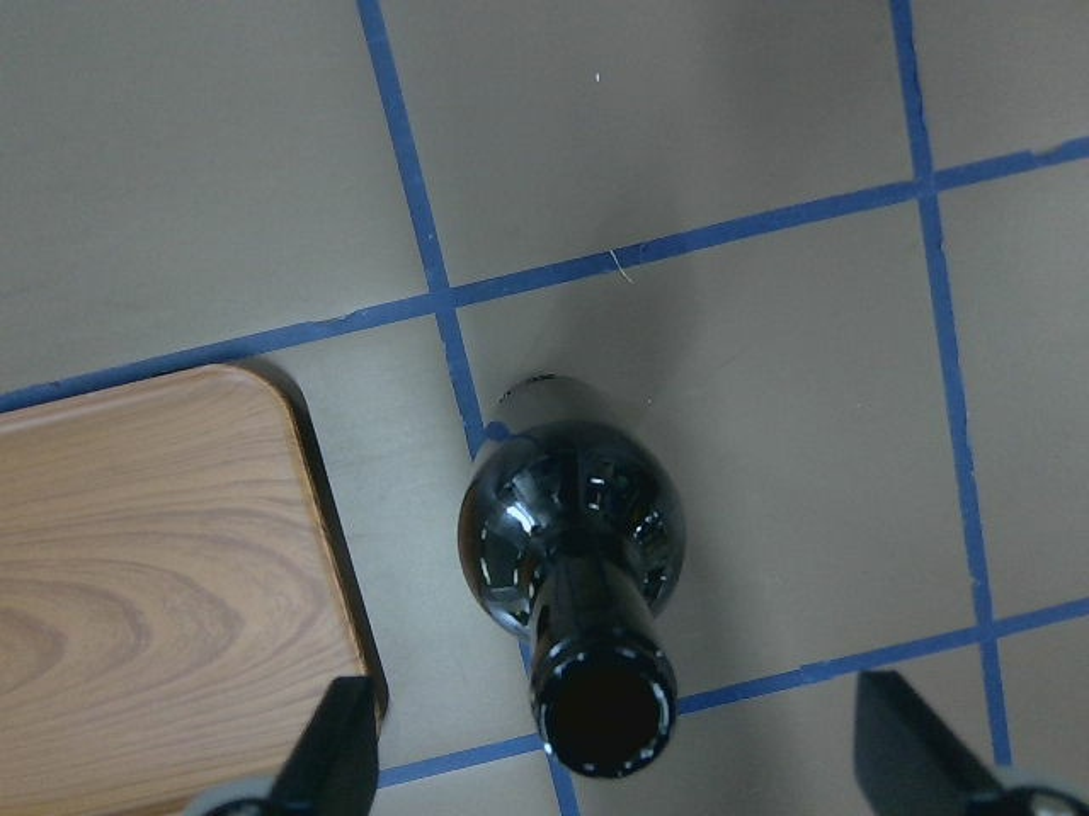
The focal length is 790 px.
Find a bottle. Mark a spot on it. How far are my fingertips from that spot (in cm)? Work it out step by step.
Where the fingertips would meet: at (610, 693), depth ~ 16.0 cm
Bottle: at (569, 526), depth ~ 21.9 cm
Forward = object depth - fingertip depth = 21.9 - 16.0 = 5.9 cm
Right of the fingertips ~ -0.7 cm
Down from the fingertips ~ -2.5 cm
Straight-line distance = sqrt(forward**2 + right**2 + down**2) = sqrt(5.9**2 + (-0.7)**2 + (-2.5)**2) = 6.4 cm
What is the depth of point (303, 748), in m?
0.121
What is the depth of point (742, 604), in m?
0.419
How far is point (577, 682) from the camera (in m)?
0.152
